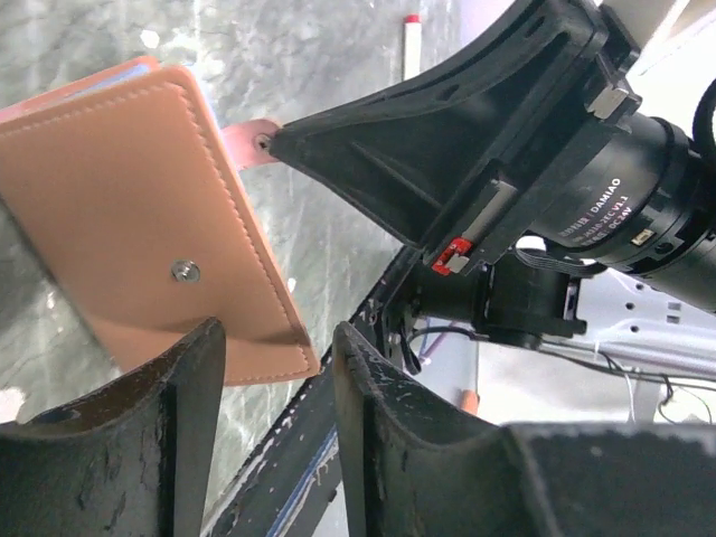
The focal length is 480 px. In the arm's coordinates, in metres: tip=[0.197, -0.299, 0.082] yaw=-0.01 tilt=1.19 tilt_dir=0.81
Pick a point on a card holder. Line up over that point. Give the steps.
Card holder: at (102, 157)
Going straight down, the gripper lands at: (256, 324)
Offset right in the image ≈ -0.037 m
Offset up in the image ≈ 0.051 m
Image right, in the arm's axes = (cos(yaw), sin(yaw)) = (cos(-0.01), sin(-0.01)) = (1.000, -0.010)
Image up, in the arm's axes = (-sin(yaw), cos(yaw)) = (0.010, 1.000)
Move = offset right × image right + offset up × image up = -0.037 × (1.000, -0.010) + 0.051 × (0.010, 1.000) = (-0.036, 0.051) m
Target = tip + move = (0.197, -0.299) + (-0.036, 0.051) = (0.161, -0.248) m
Distance to move = √((-0.036)² + 0.051²) = 0.062 m
Lined up already (within 0.02 m)? 0.062 ≥ 0.02, so no
